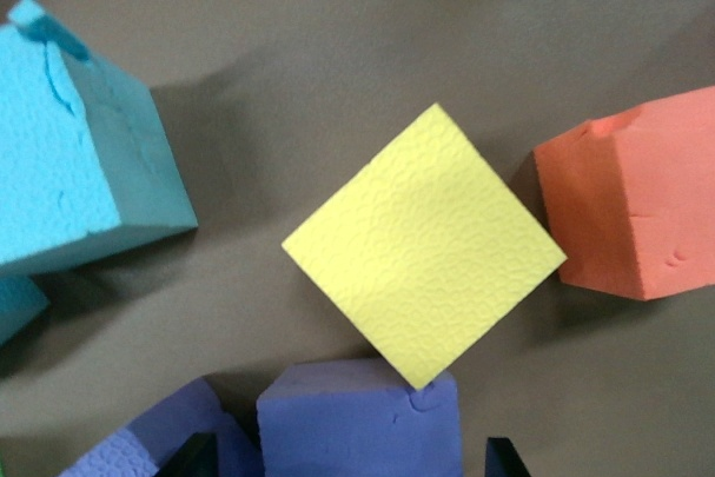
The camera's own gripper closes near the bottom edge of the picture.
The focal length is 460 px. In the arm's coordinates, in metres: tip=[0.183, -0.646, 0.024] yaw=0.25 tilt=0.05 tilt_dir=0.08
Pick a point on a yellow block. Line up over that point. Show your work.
Yellow block: at (424, 243)
Spot straight below the gripper: (351, 460)
Gap right in the picture: about 0.024 m
Gap up in the picture: about 0.077 m
Picture right, in the arm's axes = (cos(yaw), sin(yaw)) = (cos(0.25), sin(0.25)) = (0.969, 0.247)
Picture up, in the arm's axes = (-sin(yaw), cos(yaw)) = (-0.247, 0.969)
Move = gap right * picture right + gap up * picture up = 0.024 * (0.969, 0.247) + 0.077 * (-0.247, 0.969) = (0.004, 0.081) m
Target = tip + move = (0.183, -0.646) + (0.004, 0.081) = (0.187, -0.565) m
Distance to move = sqrt(0.004^2 + 0.081^2) = 0.081 m
Already lined up (within 0.02 m)? 0.081 >= 0.02, so no
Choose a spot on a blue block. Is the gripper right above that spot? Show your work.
Blue block: at (71, 154)
Spot straight below the gripper: (351, 460)
Gap right in the picture: about -0.073 m
Gap up in the picture: about 0.104 m
Picture right, in the arm's axes = (cos(yaw), sin(yaw)) = (cos(0.25), sin(0.25)) = (0.969, 0.247)
Picture up, in the arm's axes = (-sin(yaw), cos(yaw)) = (-0.247, 0.969)
Move = gap right * picture right + gap up * picture up = -0.073 * (0.969, 0.247) + 0.104 * (-0.247, 0.969) = (-0.096, 0.083) m
Target = tip + move = (0.183, -0.646) + (-0.096, 0.083) = (0.087, -0.563) m
Distance to move = sqrt((-0.096)^2 + 0.083^2) = 0.127 m
Lined up (within 0.02 m)? 0.127 >= 0.02, so no
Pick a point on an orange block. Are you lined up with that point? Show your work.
Orange block: at (654, 190)
Spot straight below the gripper: (351, 460)
Gap right in the picture: about 0.094 m
Gap up in the picture: about 0.092 m
Picture right, in the arm's axes = (cos(yaw), sin(yaw)) = (cos(0.25), sin(0.25)) = (0.969, 0.247)
Picture up, in the arm's axes = (-sin(yaw), cos(yaw)) = (-0.247, 0.969)
Move = gap right * picture right + gap up * picture up = 0.094 * (0.969, 0.247) + 0.092 * (-0.247, 0.969) = (0.068, 0.112) m
Target = tip + move = (0.183, -0.646) + (0.068, 0.112) = (0.251, -0.534) m
Distance to move = sqrt(0.068^2 + 0.112^2) = 0.131 m
Lined up (within 0.02 m)? 0.131 >= 0.02, so no
